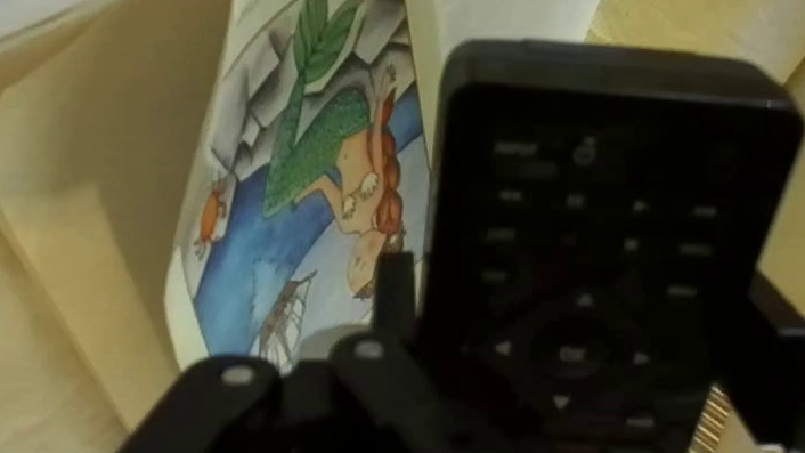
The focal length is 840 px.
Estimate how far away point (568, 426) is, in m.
0.151
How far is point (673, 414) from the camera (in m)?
0.151
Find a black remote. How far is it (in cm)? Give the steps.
Position in the image: (615, 150)
Opposite edges: (427, 241), (751, 275)
Size in pixels = √((751 - 427)² + (275 - 241)²) = 326 px
True size ≈ 5.4 cm
Distance = focal length · true size / size in pixels = 840 · 5.4 / 326 = 13.9 cm
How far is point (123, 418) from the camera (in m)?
0.214
